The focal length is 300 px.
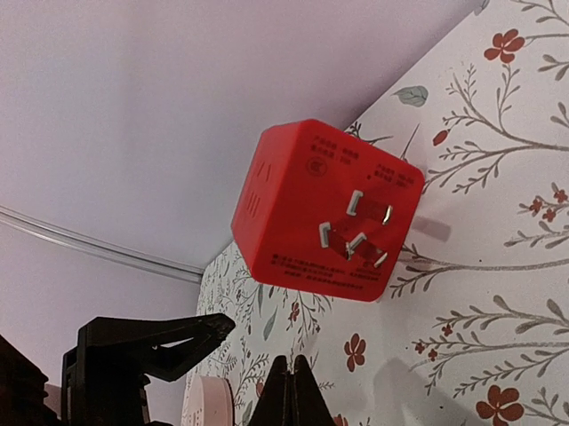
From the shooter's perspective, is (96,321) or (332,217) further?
(96,321)

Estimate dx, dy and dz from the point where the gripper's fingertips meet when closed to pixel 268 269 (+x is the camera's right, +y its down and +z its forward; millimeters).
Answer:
(-7, -33, 10)

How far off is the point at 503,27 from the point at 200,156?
237 mm

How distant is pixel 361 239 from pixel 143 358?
135 mm

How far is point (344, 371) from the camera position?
0.127 metres

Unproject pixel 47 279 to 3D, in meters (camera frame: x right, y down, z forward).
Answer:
(-0.501, 0.143, 0.490)

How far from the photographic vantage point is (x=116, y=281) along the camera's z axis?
0.559m

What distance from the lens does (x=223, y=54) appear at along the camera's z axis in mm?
159

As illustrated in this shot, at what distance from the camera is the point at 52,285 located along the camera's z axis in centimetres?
49.1

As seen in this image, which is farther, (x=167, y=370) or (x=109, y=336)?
(x=167, y=370)

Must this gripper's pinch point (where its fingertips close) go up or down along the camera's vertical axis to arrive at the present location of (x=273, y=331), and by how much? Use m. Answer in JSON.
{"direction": "down", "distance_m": 0.036}

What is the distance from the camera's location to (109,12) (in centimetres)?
12.9

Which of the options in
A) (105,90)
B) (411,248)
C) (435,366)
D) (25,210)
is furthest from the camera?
(25,210)

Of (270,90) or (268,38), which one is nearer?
(268,38)

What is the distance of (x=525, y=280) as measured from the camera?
6.6 centimetres

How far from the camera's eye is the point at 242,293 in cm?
30.8

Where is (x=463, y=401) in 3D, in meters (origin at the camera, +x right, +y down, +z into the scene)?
(0.055, 0.059, 0.069)

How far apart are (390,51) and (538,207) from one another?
0.116 m

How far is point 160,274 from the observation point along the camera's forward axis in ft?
1.981

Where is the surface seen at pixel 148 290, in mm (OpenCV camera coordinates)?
(-291, 169, 585)

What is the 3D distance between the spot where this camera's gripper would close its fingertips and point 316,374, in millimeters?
65

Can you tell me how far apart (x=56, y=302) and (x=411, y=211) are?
2.194 feet

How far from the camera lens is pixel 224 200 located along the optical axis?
32.5cm

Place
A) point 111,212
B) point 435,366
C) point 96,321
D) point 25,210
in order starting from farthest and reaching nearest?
point 25,210, point 111,212, point 96,321, point 435,366

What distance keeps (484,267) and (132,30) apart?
20.7cm

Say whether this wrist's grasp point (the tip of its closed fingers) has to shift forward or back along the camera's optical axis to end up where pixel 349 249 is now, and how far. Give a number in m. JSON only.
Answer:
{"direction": "forward", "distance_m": 0.018}

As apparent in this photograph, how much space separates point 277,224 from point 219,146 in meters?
0.160
